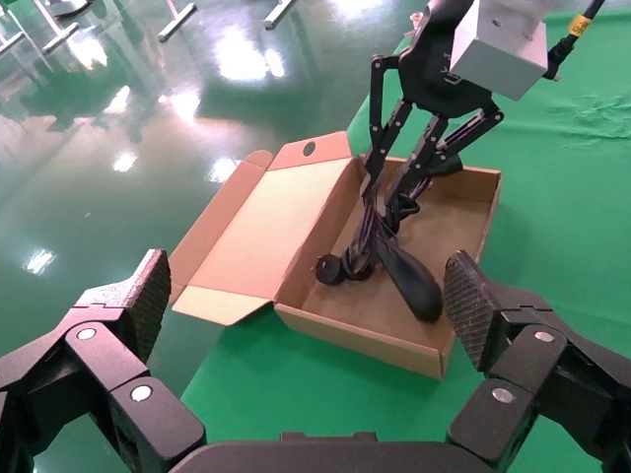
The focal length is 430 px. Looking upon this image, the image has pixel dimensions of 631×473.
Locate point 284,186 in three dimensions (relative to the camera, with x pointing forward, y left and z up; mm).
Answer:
(634, 48, 73)

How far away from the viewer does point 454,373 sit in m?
0.426

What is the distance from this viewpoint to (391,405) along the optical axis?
1.386 ft

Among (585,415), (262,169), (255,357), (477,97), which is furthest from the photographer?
(262,169)

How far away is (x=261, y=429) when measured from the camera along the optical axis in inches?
17.22

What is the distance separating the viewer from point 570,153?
1.850ft

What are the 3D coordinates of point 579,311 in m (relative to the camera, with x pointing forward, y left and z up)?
(0.437, -0.256, -0.074)

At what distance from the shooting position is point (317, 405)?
43.8 cm

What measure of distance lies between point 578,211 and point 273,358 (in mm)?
384

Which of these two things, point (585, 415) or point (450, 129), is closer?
point (585, 415)

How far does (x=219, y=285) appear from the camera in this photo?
0.556m

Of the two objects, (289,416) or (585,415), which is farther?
(289,416)

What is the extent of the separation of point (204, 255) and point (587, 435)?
0.545 metres

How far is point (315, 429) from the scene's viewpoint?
16.69 inches

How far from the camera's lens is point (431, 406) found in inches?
16.24

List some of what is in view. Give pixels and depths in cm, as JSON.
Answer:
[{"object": "plug", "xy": [326, 267], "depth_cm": 51.0}]

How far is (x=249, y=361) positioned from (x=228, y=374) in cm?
2.9

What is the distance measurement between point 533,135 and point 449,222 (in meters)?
0.190
